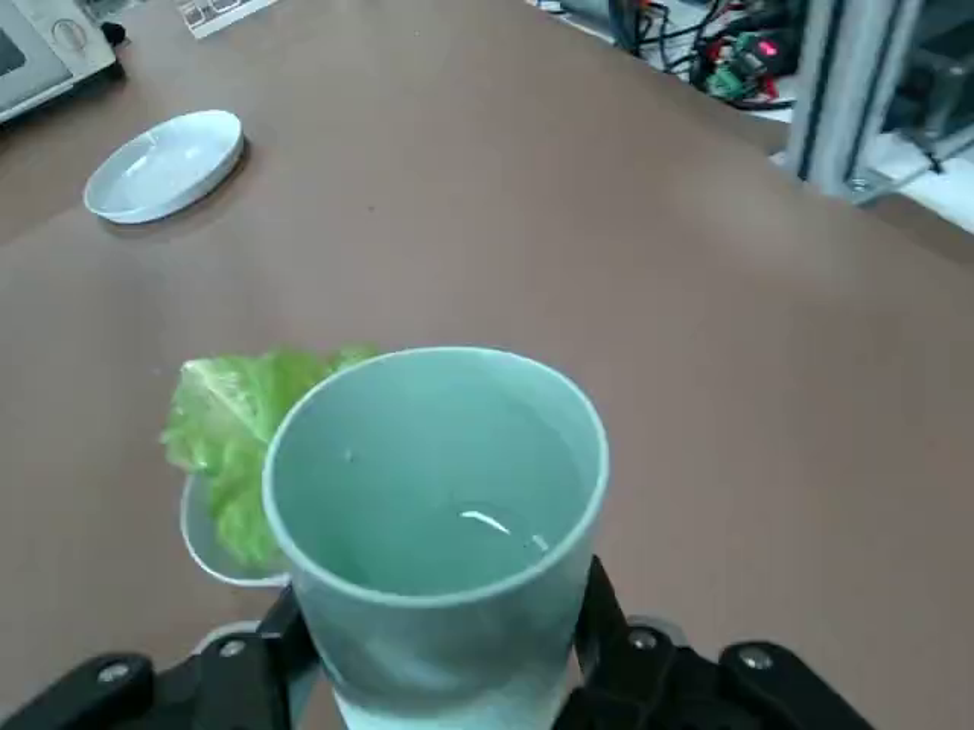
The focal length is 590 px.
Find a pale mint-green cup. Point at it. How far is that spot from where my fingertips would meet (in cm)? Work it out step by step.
Where the fingertips would meet: pixel (456, 573), depth ≈ 15.6 cm
Pale mint-green cup: pixel (437, 475), depth ≈ 16.3 cm
Ahead = object depth − fingertip depth = 16.3 − 15.6 = 0.7 cm
Right of the fingertips ≈ -0.6 cm
Down from the fingertips ≈ -2.5 cm
Straight-line distance = √(ahead² + right² + down²) = √(0.7² + (-0.6)² + (-2.5)²) = 2.7 cm
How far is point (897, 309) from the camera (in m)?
0.34
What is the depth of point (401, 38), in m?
0.71
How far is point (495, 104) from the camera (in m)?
0.57
